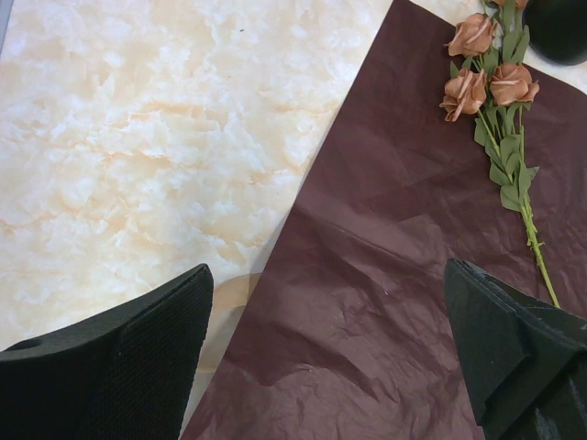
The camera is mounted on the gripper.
| depth at pixel (156, 309) | 103 millimetres |
| closest between pixel (116, 34) and pixel (563, 322) | Pixel (563, 322) |
| pixel (454, 409) range from camera | 347 millimetres |
| pixel (513, 406) distance to camera | 90 millimetres |
| pixel (105, 143) distance to camera | 360 millimetres |
| pixel (459, 170) observed depth | 389 millimetres |
| pixel (563, 322)–pixel (116, 34) distance | 416 millimetres |
| pixel (156, 309) to pixel (459, 170) dist | 359 millimetres |
